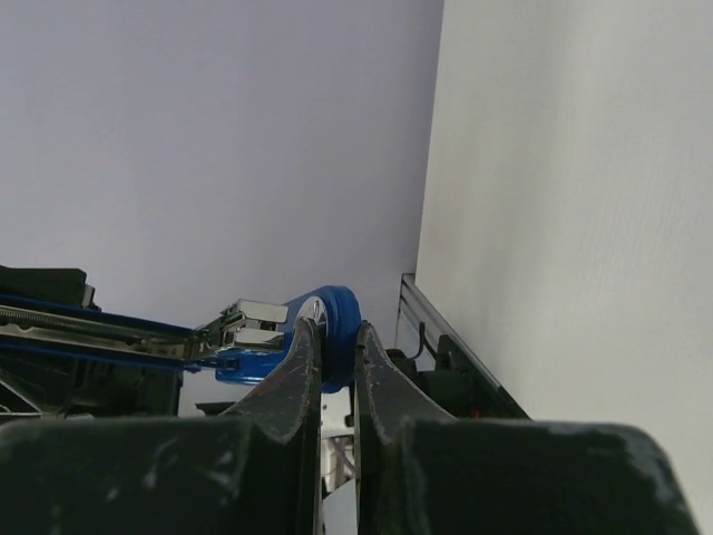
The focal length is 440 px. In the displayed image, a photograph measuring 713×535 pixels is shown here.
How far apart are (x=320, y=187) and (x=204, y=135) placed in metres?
0.198

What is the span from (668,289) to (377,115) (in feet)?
1.756

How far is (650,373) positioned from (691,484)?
0.066m

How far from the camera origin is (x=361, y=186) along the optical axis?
0.745m

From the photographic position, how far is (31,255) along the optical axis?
0.679 metres

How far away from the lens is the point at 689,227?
0.260 m

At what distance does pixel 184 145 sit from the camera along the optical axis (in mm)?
670

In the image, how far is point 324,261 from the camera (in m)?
0.781

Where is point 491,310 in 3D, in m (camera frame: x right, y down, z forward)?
(0.154, 0.044, 0.495)

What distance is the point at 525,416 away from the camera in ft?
1.411

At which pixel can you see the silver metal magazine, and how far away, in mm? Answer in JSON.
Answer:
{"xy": [247, 318], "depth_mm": 179}

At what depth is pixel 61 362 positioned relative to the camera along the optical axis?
231mm

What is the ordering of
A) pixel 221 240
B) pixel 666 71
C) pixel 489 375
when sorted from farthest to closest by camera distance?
pixel 221 240 > pixel 489 375 > pixel 666 71

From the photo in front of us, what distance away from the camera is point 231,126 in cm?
67.4

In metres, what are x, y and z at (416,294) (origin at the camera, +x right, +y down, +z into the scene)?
(0.100, 0.040, 0.735)

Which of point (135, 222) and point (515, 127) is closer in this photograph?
point (515, 127)

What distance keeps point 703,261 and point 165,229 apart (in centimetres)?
68.9

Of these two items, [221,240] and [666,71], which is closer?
[666,71]
